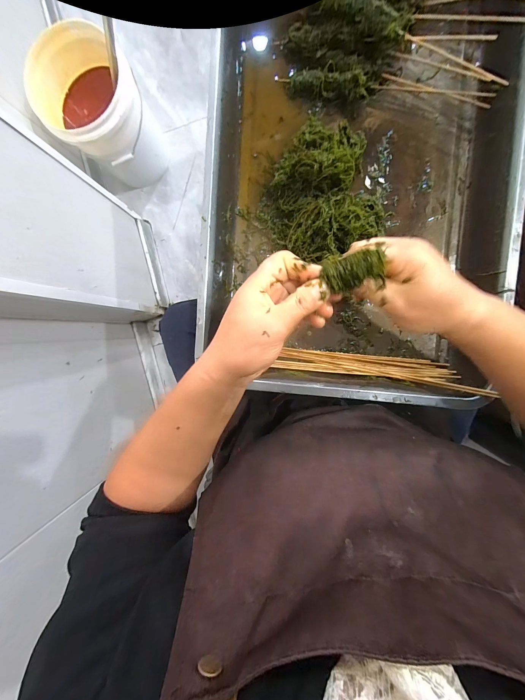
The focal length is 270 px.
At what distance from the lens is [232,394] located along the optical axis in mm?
267

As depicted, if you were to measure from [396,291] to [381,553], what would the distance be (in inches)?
7.86

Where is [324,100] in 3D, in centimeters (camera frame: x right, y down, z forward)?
(9.2, -36.7, 39.4)

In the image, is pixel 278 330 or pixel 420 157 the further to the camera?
pixel 420 157

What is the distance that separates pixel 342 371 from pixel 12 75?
1333 mm

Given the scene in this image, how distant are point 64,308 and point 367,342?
0.77 m

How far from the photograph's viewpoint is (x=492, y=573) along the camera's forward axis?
0.528 ft

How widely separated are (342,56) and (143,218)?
0.92m

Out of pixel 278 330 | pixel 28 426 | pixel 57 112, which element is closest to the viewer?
pixel 278 330

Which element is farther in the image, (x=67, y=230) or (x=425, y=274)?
(x=67, y=230)

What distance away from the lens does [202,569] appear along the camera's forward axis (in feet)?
0.58

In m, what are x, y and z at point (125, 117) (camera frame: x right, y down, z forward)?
(-0.416, -0.704, 0.810)

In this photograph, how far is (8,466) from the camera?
52.9 centimetres

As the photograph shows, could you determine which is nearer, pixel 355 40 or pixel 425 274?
pixel 425 274

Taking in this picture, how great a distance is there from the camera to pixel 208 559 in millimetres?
183

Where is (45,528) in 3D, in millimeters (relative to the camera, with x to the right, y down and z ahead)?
(-450, 369, 554)

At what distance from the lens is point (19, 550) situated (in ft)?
1.65

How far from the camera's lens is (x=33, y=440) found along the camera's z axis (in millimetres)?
583

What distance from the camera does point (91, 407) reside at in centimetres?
75.0

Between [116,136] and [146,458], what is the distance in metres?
1.01

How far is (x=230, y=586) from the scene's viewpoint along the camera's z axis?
17.0 cm

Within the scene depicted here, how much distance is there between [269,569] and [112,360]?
869 mm

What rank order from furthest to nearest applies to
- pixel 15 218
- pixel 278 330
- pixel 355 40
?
1. pixel 15 218
2. pixel 355 40
3. pixel 278 330
